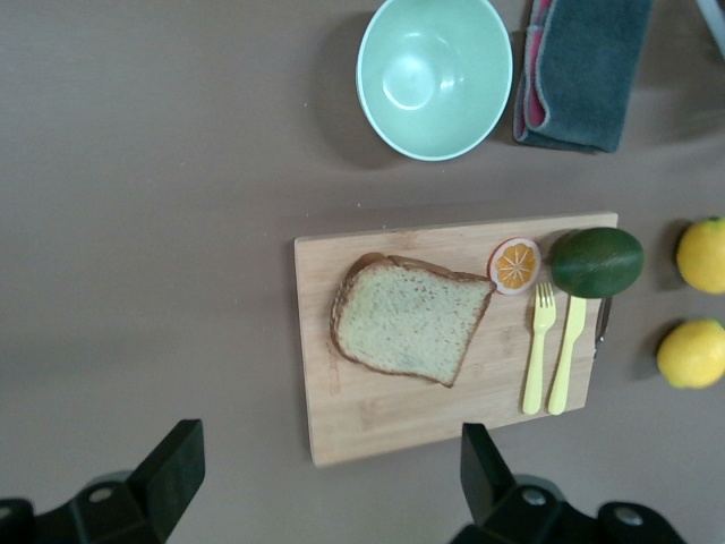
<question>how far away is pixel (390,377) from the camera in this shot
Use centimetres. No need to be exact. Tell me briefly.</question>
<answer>The photo places pixel (390,377) at a depth of 44 cm.</answer>
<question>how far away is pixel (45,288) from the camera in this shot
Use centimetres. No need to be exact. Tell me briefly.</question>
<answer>The photo places pixel (45,288) at a depth of 34 cm.</answer>
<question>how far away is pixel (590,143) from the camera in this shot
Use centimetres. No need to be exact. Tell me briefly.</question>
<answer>The photo places pixel (590,143) at a depth of 40 cm.</answer>
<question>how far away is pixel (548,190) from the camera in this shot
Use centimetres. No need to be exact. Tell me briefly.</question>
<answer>The photo places pixel (548,190) at a depth of 43 cm.</answer>
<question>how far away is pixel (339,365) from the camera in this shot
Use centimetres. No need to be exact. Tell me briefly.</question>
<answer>The photo places pixel (339,365) at a depth of 42 cm.</answer>
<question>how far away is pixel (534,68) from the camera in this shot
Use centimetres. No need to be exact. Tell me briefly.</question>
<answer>The photo places pixel (534,68) at a depth of 37 cm.</answer>
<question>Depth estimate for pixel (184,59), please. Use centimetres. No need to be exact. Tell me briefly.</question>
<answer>Pixel (184,59) has a depth from the camera of 32 cm.</answer>
